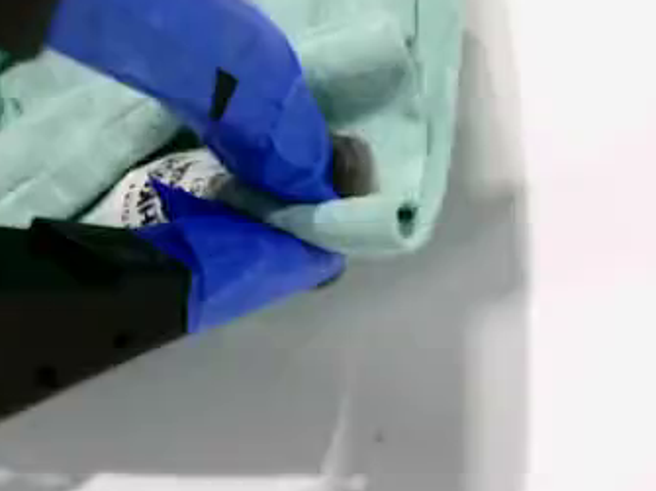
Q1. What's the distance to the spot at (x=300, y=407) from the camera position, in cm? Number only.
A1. 13.8

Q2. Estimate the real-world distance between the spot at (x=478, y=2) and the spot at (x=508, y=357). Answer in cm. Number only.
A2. 6.6

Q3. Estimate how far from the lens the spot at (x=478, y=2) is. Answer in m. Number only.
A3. 0.144

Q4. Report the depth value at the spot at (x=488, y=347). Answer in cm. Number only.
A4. 12.3

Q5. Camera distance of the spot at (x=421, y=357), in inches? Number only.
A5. 5.1

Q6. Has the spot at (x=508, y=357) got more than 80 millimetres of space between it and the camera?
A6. Yes

